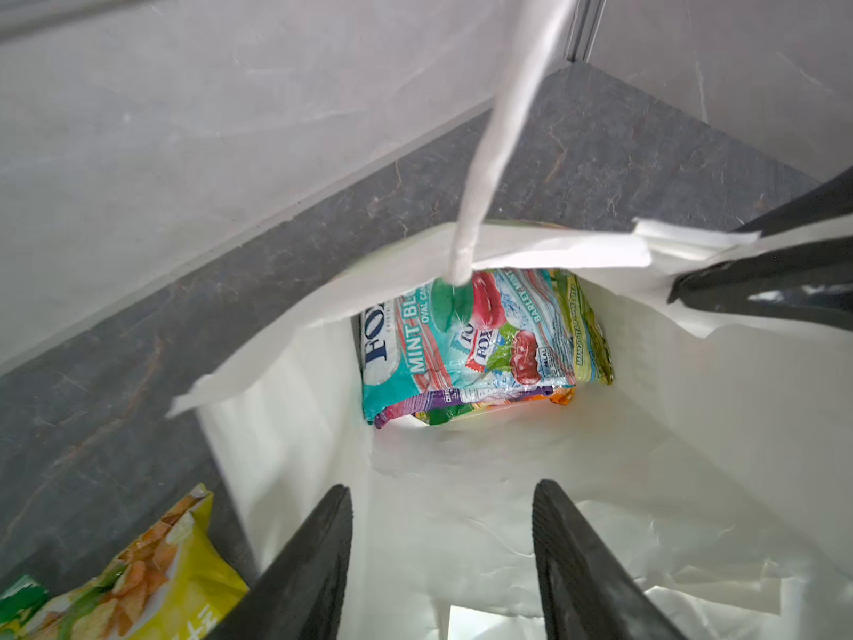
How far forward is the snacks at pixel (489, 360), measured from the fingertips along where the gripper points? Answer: 5.5 inches
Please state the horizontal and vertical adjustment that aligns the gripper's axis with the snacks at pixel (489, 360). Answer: right by 1.4 inches, then down by 2.1 inches
